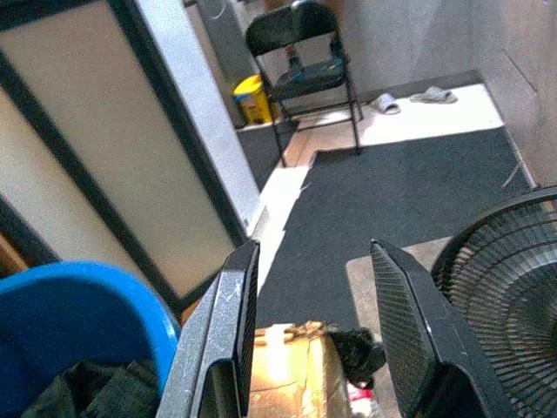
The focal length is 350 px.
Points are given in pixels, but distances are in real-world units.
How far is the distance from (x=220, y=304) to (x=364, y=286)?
962mm

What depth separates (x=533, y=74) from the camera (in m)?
0.98

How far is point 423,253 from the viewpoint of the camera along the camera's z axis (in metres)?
1.00

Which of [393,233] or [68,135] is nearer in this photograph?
[68,135]

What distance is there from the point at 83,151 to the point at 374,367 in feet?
2.57

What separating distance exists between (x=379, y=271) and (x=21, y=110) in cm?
90.0

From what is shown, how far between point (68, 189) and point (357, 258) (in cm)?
79.6

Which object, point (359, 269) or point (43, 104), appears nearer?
point (43, 104)

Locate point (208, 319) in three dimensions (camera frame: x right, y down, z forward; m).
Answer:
(-0.015, 0.024, 0.074)

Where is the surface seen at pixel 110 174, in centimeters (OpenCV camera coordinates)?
(-42.3, -7.3, 88.8)

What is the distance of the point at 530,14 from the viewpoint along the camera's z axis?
97.0cm

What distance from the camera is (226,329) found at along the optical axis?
0.235 ft

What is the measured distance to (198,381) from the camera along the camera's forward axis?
6.5cm

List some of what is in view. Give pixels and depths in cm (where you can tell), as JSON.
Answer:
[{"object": "cardboard box", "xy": [287, 365]}, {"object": "folding chair", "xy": [305, 61]}, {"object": "yellow bin", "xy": [253, 98]}, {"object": "black fan", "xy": [500, 271], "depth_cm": 37.6}, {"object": "small dark cloth", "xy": [359, 351], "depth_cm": 46.3}, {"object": "blue bucket", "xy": [78, 313]}]

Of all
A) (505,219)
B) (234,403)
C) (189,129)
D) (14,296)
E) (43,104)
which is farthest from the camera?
(189,129)

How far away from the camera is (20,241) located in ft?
2.21

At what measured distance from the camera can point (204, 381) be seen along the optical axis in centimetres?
6.5

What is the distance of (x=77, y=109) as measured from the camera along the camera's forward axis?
818mm
